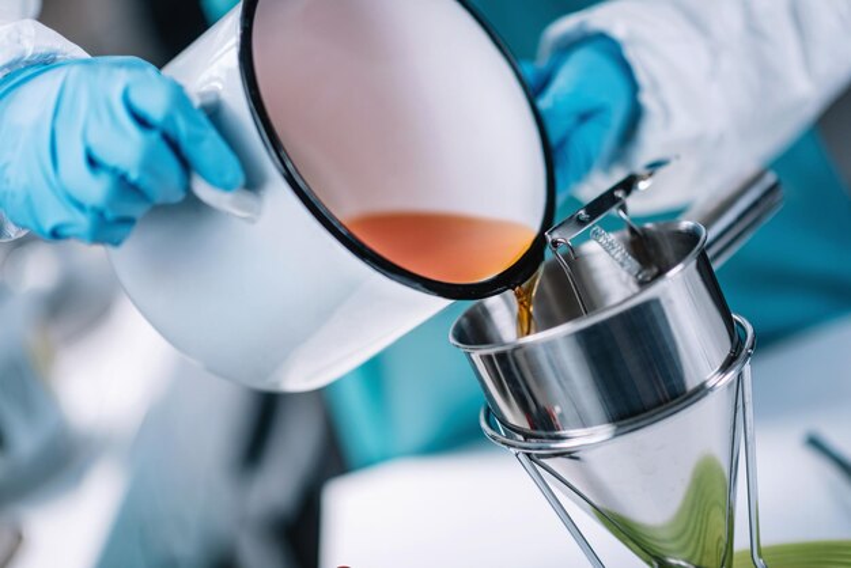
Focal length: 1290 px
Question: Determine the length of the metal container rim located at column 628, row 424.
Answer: 6 in

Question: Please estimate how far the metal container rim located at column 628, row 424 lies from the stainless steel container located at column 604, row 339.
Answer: 2 in

